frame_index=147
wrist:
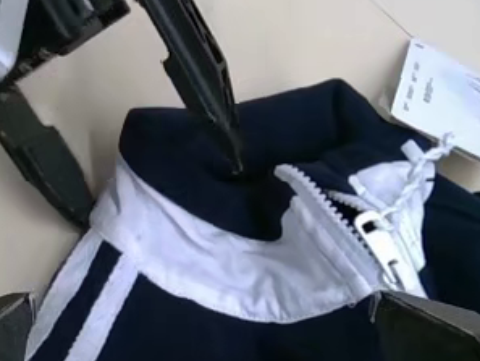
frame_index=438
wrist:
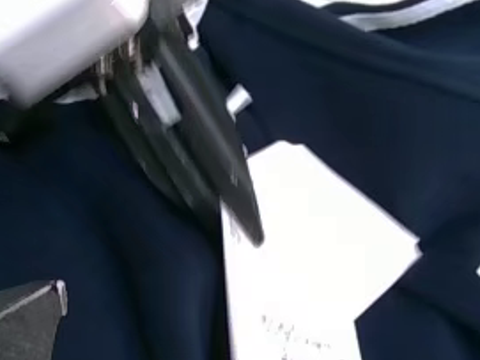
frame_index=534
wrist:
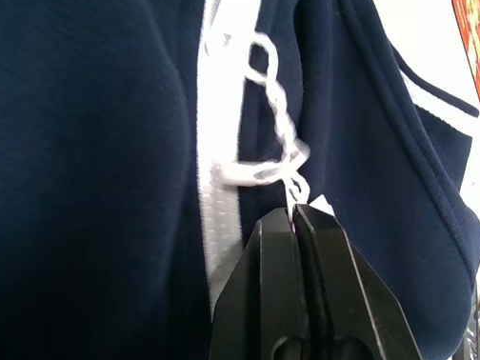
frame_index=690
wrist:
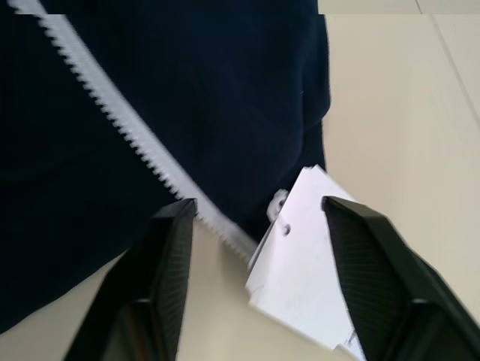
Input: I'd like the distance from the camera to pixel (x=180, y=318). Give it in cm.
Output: Roughly 7.7 centimetres.
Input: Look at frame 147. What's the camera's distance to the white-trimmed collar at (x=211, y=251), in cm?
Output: The depth is 25.0 centimetres.
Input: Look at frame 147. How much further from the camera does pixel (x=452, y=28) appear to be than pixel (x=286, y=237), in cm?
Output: Pixel (x=452, y=28) is farther by 15.9 centimetres.
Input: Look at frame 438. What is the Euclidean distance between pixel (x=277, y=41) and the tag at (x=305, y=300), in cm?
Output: My estimate is 10.7 centimetres.
